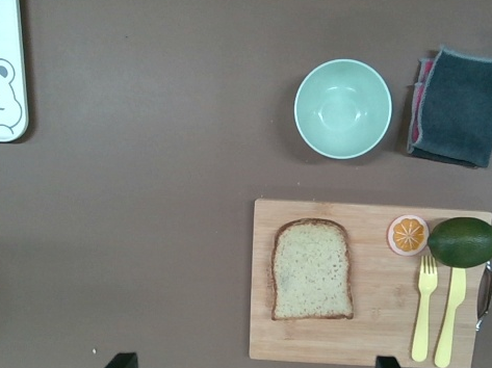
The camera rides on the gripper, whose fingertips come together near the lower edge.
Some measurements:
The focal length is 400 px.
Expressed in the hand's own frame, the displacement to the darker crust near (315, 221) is 5 cm to the right, 1 cm up and 40 cm forward.
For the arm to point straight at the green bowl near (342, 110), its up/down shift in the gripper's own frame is 16 cm up.
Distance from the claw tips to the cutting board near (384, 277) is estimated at 44 cm.
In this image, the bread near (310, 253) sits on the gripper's right.
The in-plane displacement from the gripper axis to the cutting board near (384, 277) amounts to 15 cm to the right and 7 cm down.
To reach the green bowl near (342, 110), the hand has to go right.
